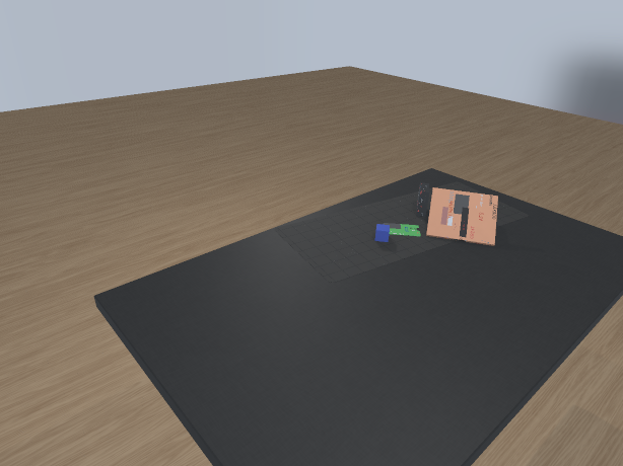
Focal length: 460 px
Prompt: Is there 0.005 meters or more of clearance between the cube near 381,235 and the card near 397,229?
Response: Yes.

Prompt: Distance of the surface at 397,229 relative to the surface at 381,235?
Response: 0.078 meters.

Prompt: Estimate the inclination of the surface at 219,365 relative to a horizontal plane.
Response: 0°.

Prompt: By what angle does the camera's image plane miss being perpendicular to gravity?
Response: 60°.

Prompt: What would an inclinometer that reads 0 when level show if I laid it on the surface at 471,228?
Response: 37°.

